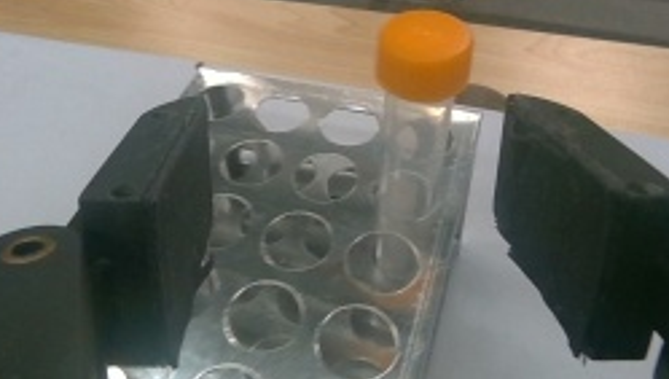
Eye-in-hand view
The lone orange-capped tube seen at (412, 149) and point (398, 81): which one is nearer to the camera? Answer: point (398, 81)
Can you tell me whether point (4, 63) or point (546, 130) is closer to the camera? Answer: point (546, 130)
Depth-wise, which is further back, point (417, 95) or point (420, 272)? Answer: point (420, 272)
How far does point (640, 6) lie from the point of view of this shot (cm)? No need to be exact. Digits only. Answer: 149
What distance separates point (519, 135) from the camera (cm)? No need to be exact. Digits only. Answer: 10
